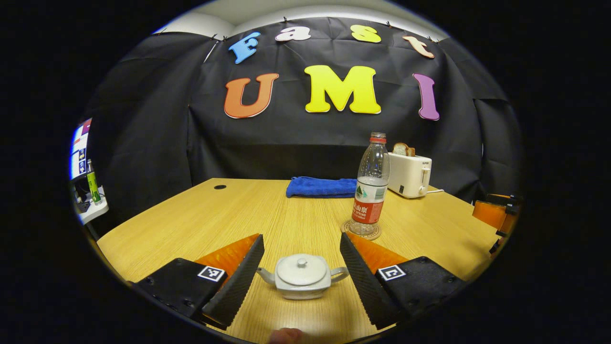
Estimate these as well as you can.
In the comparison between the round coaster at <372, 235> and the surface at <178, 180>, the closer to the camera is the round coaster at <372, 235>.
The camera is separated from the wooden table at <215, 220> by 12.2 in.
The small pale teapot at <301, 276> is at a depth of 4.3 in.
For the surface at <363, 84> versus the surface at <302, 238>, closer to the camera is the surface at <302, 238>.
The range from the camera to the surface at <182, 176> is 25.4 in.
